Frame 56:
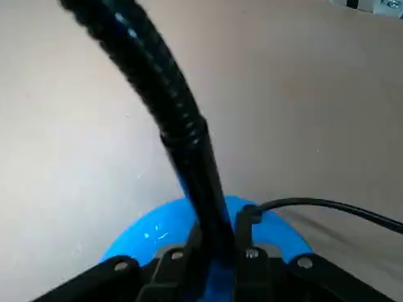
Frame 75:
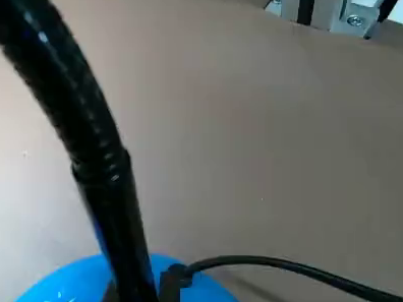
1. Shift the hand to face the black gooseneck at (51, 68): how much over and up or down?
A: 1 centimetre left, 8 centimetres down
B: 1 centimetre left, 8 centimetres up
B
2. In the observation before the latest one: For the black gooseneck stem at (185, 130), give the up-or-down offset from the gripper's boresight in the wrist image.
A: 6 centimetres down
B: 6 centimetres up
B
